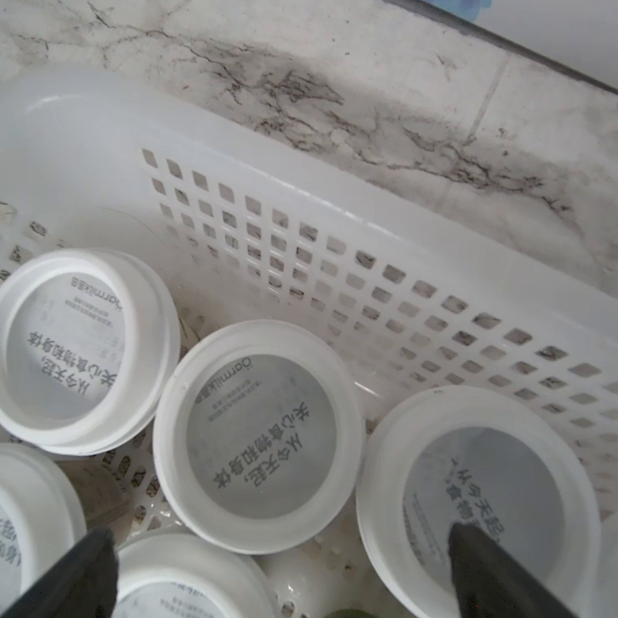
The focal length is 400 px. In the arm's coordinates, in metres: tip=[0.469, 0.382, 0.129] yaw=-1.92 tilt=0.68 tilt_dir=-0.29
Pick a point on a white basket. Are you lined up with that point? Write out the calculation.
White basket: pixel (265, 237)
Going straight down, the gripper lands at: (279, 532)
Gap right in the picture ≈ -0.006 m
Gap up in the picture ≈ 0.092 m
Picture right, in the arm's axes = (cos(yaw), sin(yaw)) = (cos(-1.92), sin(-1.92)) = (-0.342, -0.940)
Picture up, in the arm's axes = (-sin(yaw), cos(yaw)) = (0.940, -0.342)
Move = gap right * picture right + gap up * picture up = -0.006 * (-0.342, -0.940) + 0.092 * (0.940, -0.342) = (0.089, -0.026) m
Target = tip + move = (0.469, 0.382) + (0.089, -0.026) = (0.558, 0.356) m
Length of the move = sqrt(0.089^2 + (-0.026)^2) = 0.093 m
Lined up (within 0.02 m)? 0.093 >= 0.02, so no
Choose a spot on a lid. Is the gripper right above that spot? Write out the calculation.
Lid: pixel (257, 427)
Going straight down, the gripper lands at: (279, 532)
Gap right in the picture ≈ -0.007 m
Gap up in the picture ≈ 0.028 m
Picture right, in the arm's axes = (cos(yaw), sin(yaw)) = (cos(-1.92), sin(-1.92)) = (-0.342, -0.940)
Picture up, in the arm's axes = (-sin(yaw), cos(yaw)) = (0.940, -0.342)
Move = gap right * picture right + gap up * picture up = -0.007 * (-0.342, -0.940) + 0.028 * (0.940, -0.342) = (0.029, -0.003) m
Target = tip + move = (0.469, 0.382) + (0.029, -0.003) = (0.498, 0.379) m
Length of the move = sqrt(0.029^2 + (-0.003)^2) = 0.029 m
Lined up (within 0.02 m)? 0.029 >= 0.02, so no
